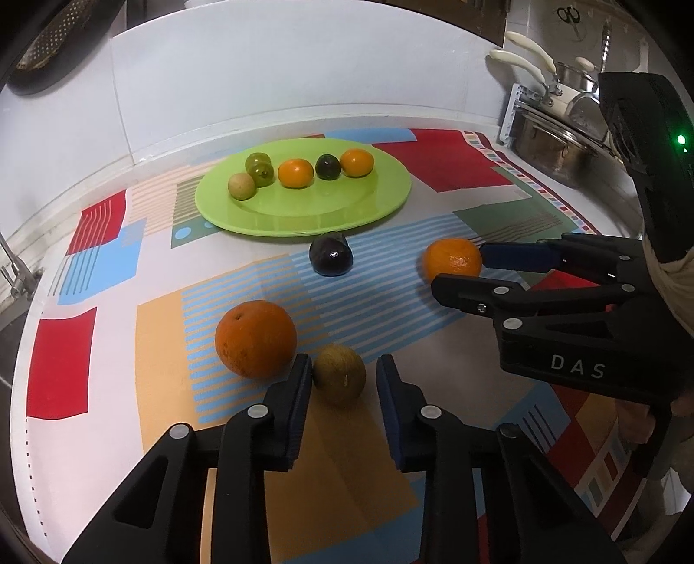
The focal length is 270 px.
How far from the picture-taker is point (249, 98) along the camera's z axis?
270 millimetres

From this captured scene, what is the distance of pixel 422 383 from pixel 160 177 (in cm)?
37.7

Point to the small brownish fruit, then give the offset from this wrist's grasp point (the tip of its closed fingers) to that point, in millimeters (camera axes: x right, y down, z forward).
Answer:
[339,380], offset (-2, 3, -17)

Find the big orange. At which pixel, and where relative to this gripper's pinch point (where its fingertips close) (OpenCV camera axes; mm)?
(256, 339), offset (-39, -15, -17)

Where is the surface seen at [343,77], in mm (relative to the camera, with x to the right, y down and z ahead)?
(0, -319, 297)

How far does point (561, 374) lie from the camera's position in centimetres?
6.2

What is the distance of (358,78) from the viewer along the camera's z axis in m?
0.305

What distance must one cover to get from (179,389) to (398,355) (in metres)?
0.128

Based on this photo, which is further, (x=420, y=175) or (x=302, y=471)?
(x=420, y=175)

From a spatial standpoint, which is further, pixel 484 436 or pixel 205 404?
pixel 205 404

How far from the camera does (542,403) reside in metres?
0.123

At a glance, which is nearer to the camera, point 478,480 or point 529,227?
point 478,480

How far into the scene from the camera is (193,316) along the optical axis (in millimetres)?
157

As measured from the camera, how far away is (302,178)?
0.239m

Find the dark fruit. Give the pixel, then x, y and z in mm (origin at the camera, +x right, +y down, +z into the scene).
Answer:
(331, 253), at (-8, -26, 167)

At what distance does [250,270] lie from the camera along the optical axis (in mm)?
184

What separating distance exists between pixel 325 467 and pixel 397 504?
0.131 feet

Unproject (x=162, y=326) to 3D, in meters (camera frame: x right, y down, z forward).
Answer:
(-0.123, 0.021, 0.150)

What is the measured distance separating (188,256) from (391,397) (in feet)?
0.628

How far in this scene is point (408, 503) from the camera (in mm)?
95
